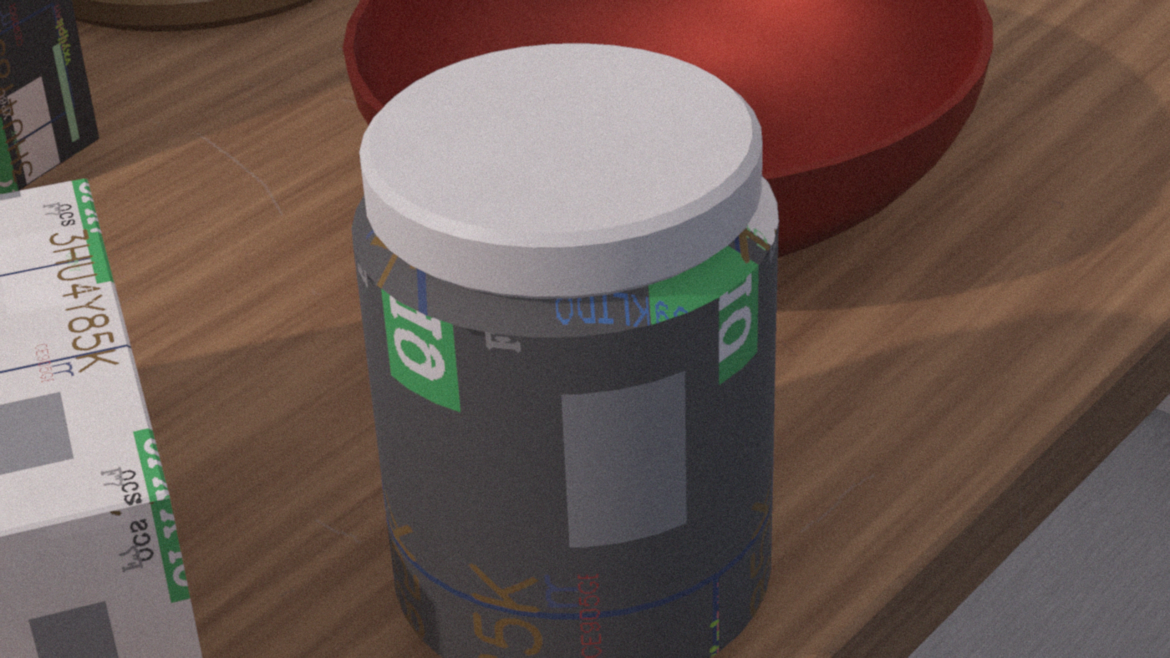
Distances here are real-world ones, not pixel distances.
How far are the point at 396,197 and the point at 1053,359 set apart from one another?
22.5cm

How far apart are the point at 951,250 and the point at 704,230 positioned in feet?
0.715

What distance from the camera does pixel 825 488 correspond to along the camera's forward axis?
0.497m

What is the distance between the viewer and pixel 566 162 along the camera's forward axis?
1.290 feet

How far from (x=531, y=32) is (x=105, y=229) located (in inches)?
6.02

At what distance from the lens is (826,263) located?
0.580 meters

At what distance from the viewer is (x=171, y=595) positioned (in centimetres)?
40.7

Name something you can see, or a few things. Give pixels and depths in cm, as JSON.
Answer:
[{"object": "jar", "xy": [572, 353], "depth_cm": 38.1}]

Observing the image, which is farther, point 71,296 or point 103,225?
point 103,225

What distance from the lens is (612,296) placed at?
15.00 inches

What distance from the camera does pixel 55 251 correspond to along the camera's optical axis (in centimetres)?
46.8

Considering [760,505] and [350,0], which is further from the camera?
[350,0]

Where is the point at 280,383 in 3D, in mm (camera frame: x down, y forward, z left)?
(15, 542, 82)

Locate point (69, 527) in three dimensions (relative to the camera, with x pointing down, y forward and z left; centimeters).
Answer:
(3.9, 38.9, 10.0)

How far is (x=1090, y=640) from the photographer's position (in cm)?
141.0

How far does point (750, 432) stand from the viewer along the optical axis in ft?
1.372

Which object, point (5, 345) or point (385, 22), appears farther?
point (385, 22)

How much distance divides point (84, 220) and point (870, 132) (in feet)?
0.826
